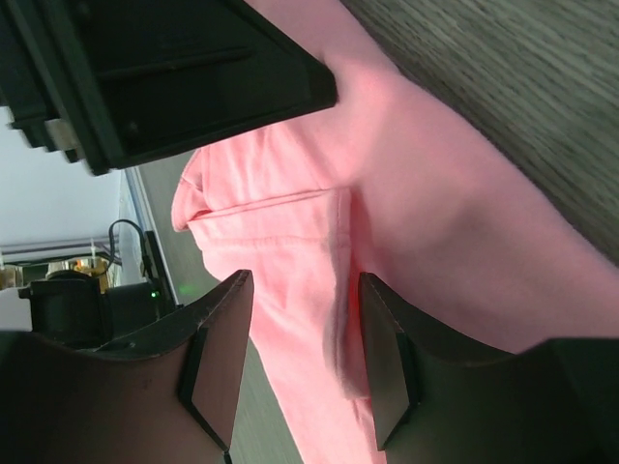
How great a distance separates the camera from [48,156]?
1.938 ft

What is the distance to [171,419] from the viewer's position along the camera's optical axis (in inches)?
2.58

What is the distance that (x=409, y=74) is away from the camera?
134 millimetres

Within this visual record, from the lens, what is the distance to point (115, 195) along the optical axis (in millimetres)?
714

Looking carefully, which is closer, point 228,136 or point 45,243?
point 228,136

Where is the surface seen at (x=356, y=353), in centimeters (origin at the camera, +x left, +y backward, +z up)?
(-1.8, -14.9, -4.8)

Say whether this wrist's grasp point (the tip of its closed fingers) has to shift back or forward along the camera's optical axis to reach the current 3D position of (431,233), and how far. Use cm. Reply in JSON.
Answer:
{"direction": "back", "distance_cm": 2.7}

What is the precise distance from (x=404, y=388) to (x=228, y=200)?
180 millimetres

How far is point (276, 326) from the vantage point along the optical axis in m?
0.214

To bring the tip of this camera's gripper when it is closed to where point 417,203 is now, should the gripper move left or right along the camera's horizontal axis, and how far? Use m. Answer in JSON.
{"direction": "right", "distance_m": 0.038}

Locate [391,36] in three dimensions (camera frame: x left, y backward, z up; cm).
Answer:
(-3.0, -13.8, 7.2)

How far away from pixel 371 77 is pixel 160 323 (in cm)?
9.9

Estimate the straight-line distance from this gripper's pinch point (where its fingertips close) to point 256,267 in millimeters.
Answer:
70

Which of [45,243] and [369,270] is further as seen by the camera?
[45,243]

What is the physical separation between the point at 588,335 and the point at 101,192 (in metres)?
0.762

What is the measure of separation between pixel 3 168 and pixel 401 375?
0.713 m

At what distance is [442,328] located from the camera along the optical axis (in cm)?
8.7

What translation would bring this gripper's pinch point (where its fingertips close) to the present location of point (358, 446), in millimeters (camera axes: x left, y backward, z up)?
(-25, -25, -82)

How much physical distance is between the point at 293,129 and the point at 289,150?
0.035ft

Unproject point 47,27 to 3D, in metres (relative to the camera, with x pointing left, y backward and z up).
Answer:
(0.060, -0.086, 0.047)

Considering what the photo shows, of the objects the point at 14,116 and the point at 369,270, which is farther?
the point at 369,270

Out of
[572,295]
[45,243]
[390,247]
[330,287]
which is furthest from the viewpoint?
[45,243]

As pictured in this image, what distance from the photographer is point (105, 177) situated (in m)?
0.673

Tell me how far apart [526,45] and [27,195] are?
753mm

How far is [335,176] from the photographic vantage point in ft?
0.510

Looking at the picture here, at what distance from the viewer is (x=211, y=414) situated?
8.7cm

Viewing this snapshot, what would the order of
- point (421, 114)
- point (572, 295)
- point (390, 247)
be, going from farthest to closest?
point (390, 247)
point (421, 114)
point (572, 295)
